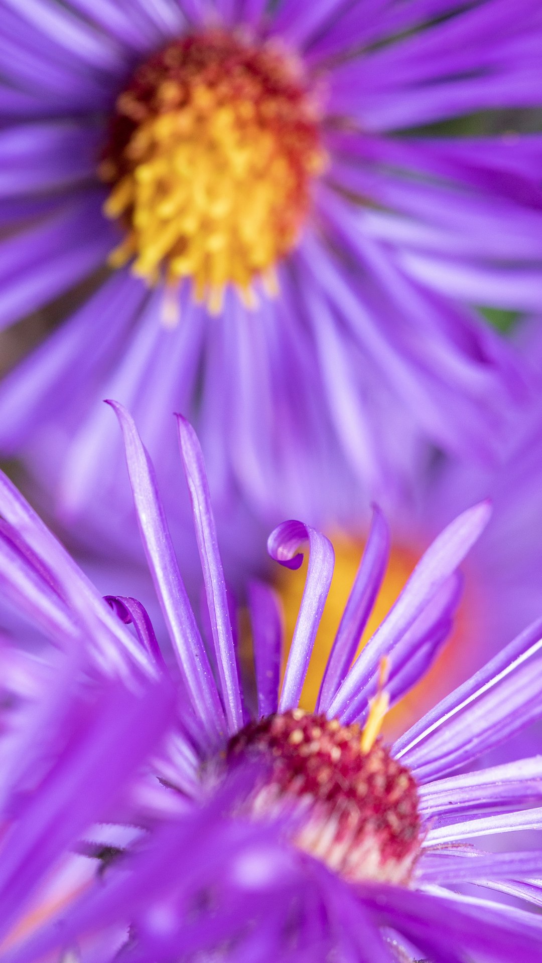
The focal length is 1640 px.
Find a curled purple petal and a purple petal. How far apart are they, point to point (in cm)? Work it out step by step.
Curled purple petal: at (309, 600), depth ≈ 7.3 cm
Purple petal: at (169, 581), depth ≈ 6.9 cm
Gap in the image plane ≈ 0.6 cm
Depth gap = 7.3 − 6.9 = 0.4 cm
Straight-line distance = √(gap in the image plane² + depth gap²) = √(0.6² + 0.4²) = 0.7 cm
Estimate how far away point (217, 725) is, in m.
0.072
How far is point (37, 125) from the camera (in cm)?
10.3
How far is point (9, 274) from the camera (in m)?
0.109
